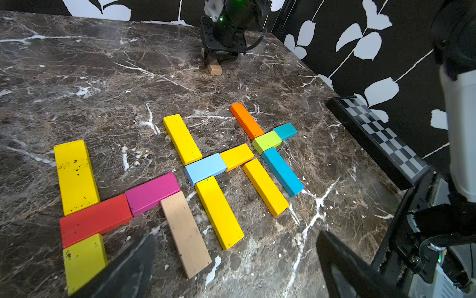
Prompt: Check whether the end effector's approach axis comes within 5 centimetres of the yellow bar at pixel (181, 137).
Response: no

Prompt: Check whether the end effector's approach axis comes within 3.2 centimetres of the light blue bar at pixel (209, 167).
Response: no

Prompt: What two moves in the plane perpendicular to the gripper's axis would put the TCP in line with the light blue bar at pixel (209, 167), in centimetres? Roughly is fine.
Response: Move the gripper 4 centimetres to the left and 6 centimetres down.

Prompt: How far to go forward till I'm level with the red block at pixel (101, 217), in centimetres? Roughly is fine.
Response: About 7 centimetres along the axis.

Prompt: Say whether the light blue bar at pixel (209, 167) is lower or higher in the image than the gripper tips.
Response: The light blue bar at pixel (209, 167) is higher in the image.

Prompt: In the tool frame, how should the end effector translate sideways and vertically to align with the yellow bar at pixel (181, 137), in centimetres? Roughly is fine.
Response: Aligning the claw with the yellow bar at pixel (181, 137) in the gripper's own frame takes 9 centimetres to the left and 3 centimetres down.

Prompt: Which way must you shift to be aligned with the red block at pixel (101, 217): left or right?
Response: That's left.

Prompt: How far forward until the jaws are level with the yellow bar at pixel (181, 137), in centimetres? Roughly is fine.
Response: 19 centimetres.

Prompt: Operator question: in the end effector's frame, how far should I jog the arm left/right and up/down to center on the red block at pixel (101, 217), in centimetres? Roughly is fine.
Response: The sideways and vertical offset from the gripper's axis to the red block at pixel (101, 217) is 15 centimetres to the left and 6 centimetres down.

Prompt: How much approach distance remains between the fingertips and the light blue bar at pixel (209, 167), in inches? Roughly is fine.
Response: 6 inches.

